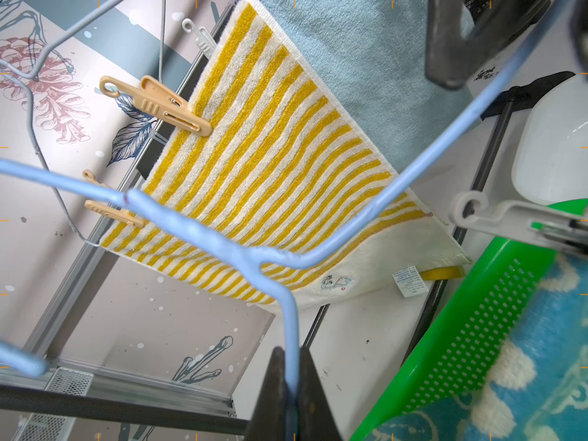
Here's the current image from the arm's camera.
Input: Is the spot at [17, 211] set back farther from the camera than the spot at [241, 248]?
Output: yes
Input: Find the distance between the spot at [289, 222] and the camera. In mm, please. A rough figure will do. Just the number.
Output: 282
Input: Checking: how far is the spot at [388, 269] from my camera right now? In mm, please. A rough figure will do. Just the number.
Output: 355
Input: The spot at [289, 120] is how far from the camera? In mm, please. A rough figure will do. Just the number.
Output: 216
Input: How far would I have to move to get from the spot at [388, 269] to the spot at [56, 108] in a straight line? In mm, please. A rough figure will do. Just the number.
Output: 613
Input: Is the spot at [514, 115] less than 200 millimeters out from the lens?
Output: no
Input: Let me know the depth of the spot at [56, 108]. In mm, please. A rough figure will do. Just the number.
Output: 427
